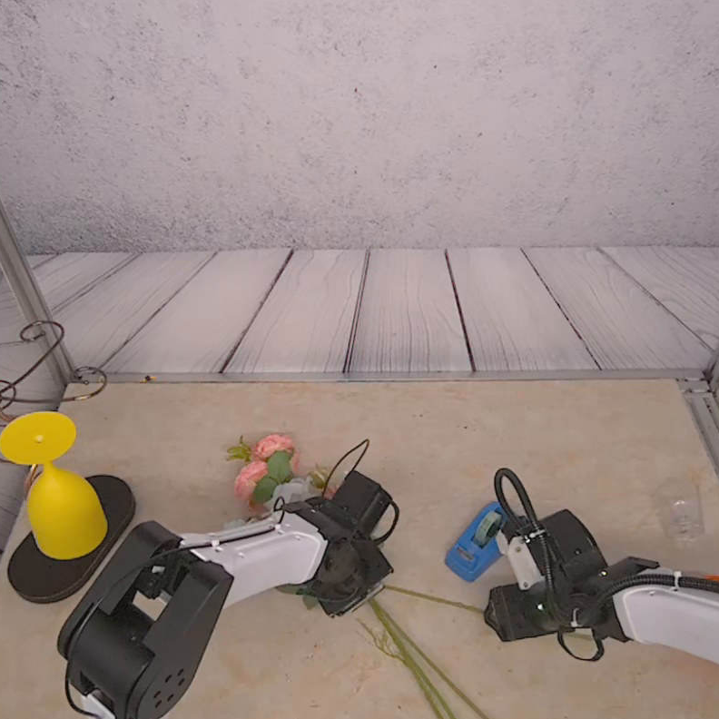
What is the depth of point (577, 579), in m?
0.732
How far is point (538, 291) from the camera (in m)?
1.149
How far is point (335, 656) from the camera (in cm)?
90.6
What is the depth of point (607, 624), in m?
0.673
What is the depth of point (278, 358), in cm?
124.5
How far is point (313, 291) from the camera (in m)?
1.139
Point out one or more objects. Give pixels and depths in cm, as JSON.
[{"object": "yellow plastic goblet", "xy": [64, 514], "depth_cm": 77.0}]
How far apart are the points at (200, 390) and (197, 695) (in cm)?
55.0
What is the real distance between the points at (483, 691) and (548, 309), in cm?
63.8
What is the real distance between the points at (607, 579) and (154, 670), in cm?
43.9
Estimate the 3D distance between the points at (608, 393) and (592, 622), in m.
0.632
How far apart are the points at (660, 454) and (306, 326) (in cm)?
63.0
